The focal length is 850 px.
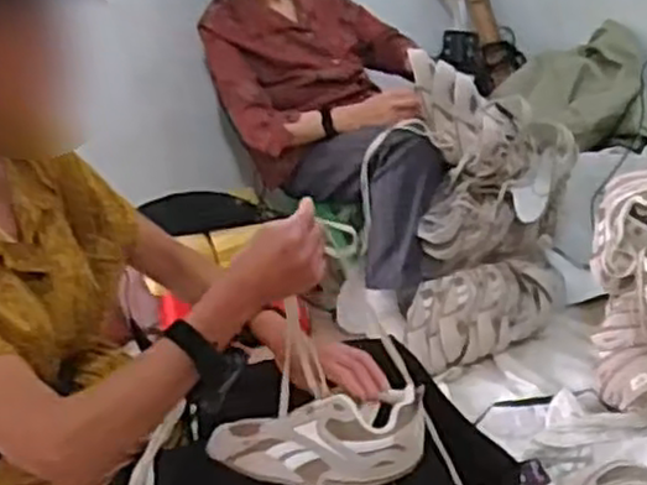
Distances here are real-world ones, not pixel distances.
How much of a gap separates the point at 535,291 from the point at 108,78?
0.964 m

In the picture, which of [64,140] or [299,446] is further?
[64,140]

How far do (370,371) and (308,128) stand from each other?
97.3 centimetres

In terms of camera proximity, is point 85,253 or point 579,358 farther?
point 579,358

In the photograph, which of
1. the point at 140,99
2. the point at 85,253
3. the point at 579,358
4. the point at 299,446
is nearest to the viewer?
the point at 299,446

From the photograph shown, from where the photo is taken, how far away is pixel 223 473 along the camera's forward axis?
103.2 centimetres

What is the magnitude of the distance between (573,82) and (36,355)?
1.616 metres

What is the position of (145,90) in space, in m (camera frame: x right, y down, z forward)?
(-0.356, -0.314, 1.985)

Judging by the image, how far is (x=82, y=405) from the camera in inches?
31.89

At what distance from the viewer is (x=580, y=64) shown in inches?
83.21

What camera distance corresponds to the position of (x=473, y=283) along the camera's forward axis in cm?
172.0

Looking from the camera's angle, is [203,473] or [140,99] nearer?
[203,473]

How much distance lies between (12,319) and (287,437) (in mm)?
292

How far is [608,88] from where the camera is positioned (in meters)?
2.073

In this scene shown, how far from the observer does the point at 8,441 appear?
0.800 meters

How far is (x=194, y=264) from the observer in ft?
3.735

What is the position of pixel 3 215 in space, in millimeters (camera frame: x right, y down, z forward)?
(-319, -23, 995)

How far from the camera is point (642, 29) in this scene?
7.492 feet

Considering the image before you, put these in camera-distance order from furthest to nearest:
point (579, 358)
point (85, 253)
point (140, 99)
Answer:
point (140, 99)
point (579, 358)
point (85, 253)

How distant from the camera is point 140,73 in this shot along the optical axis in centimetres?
196.5

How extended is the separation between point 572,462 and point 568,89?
1135mm

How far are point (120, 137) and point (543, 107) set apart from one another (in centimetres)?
101.1

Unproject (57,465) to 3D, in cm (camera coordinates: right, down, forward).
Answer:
(-22.6, 19.9, 80.9)
